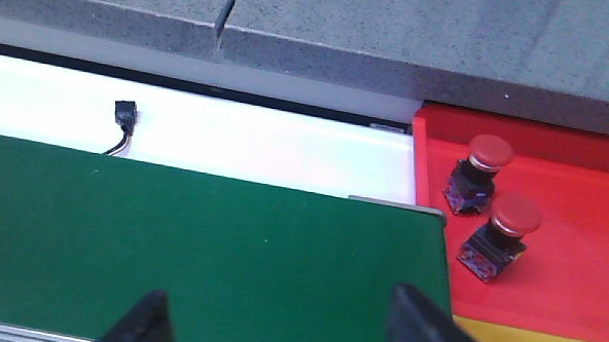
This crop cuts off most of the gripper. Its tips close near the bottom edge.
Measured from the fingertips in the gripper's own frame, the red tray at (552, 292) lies 0.236 m right, 0.171 m down and 0.290 m forward.
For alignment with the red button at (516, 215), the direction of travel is right.
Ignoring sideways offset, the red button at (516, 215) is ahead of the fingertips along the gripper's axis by 0.269 m.
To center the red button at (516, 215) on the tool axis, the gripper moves 0.183 m right and 0.089 m down.
